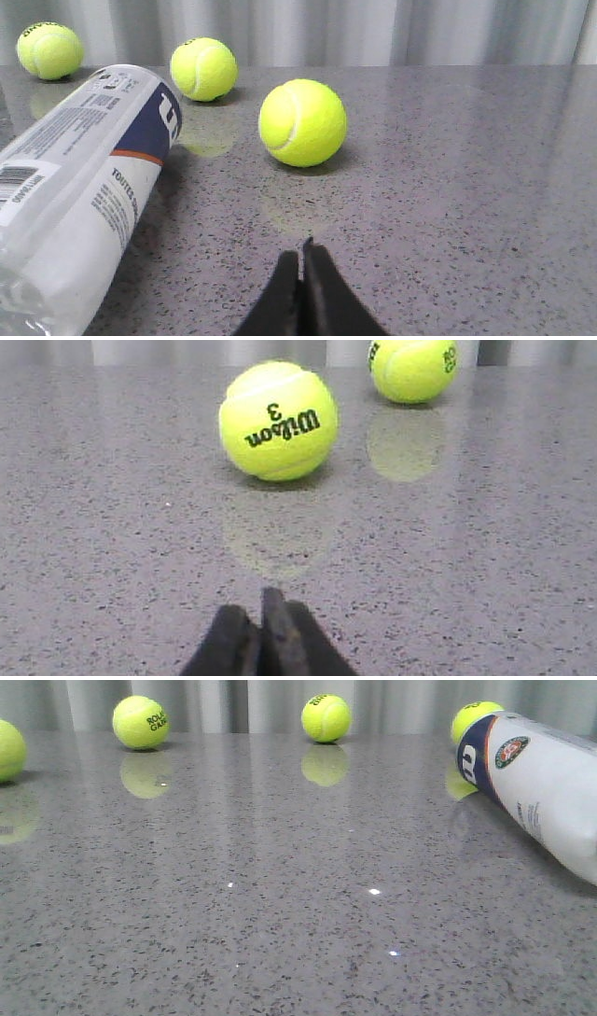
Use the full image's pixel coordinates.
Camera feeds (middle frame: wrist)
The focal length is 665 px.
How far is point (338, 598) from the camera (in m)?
0.278
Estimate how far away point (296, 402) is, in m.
0.360
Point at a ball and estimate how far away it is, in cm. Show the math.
Location: (279, 420)
Opposite edges: (218, 422), (338, 422)
Size in the image = 338 - 218 = 120 px
Physical size ≈ 6.7 cm
Distance = focal length · physical size / size in the image = 665 · 6.7 / 120 = 37.1 cm
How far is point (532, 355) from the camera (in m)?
0.641
